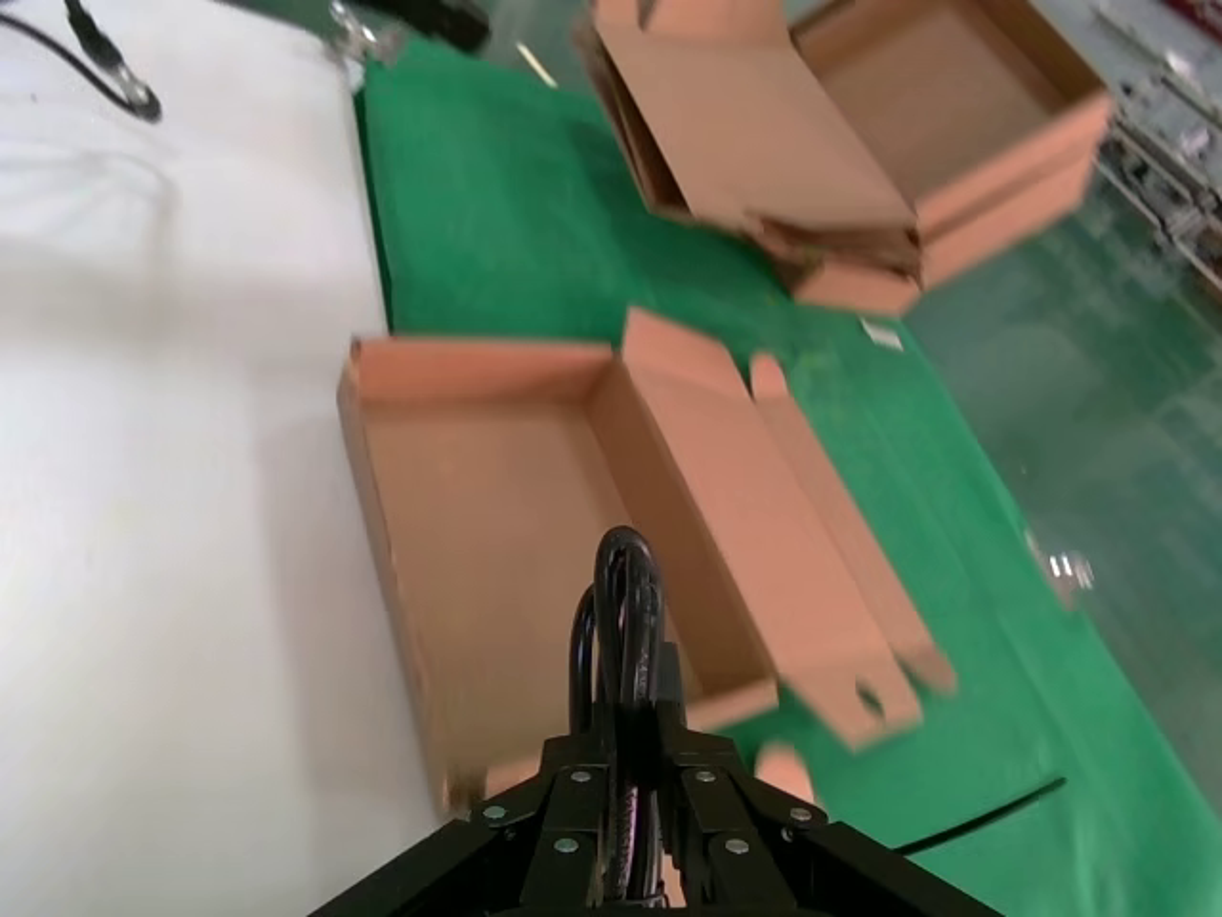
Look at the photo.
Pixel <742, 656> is 0.041 m above the tabletop.
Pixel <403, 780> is 0.000 m above the tabletop.
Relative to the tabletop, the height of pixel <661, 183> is 0.087 m.
